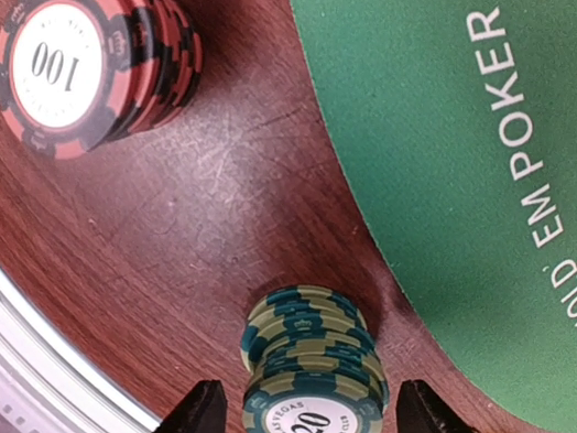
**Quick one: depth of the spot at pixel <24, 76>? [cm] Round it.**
6cm.

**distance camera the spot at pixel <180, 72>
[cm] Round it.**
8cm.

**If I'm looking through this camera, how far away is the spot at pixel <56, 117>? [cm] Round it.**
7cm.

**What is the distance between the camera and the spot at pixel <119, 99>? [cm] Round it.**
6cm.

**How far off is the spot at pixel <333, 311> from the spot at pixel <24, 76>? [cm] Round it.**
10cm.

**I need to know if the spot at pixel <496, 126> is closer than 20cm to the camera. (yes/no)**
Yes.

